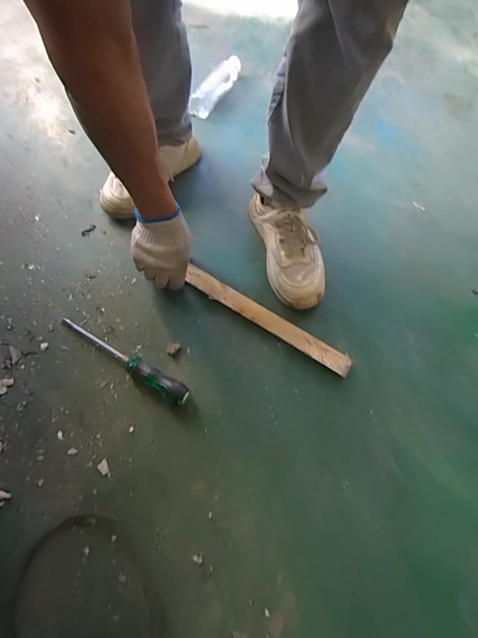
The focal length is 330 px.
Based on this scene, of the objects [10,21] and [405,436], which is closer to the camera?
[405,436]

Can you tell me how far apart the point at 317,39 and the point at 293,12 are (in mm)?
2370

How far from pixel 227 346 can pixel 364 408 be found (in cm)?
24.6

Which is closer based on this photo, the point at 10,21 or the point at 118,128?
the point at 118,128

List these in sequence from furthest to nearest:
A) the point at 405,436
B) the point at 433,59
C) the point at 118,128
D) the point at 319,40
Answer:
the point at 433,59, the point at 405,436, the point at 319,40, the point at 118,128

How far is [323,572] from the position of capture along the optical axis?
45.5 cm

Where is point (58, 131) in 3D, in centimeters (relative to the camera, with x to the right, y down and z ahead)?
(-43.6, -45.1, 80.3)

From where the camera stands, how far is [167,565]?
0.454m

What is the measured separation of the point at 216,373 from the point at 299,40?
1.542 ft

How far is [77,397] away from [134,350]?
0.379ft

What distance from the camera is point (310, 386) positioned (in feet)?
1.814

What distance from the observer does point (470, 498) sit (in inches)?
19.45

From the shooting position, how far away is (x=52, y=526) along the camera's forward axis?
0.470m

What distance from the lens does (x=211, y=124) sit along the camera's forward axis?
2.710ft

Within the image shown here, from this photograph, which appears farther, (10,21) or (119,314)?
(10,21)

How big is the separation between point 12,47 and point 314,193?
3.439ft

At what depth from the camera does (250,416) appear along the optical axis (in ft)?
1.738

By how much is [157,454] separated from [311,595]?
0.924 feet

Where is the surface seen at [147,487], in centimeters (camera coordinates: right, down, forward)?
(-13.6, 25.0, 49.3)

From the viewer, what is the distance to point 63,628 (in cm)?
42.8

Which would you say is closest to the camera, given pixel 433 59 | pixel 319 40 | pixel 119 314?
pixel 319 40

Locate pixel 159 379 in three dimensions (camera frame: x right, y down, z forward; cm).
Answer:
(-12.6, 9.6, 52.9)

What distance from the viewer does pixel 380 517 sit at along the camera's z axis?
476mm
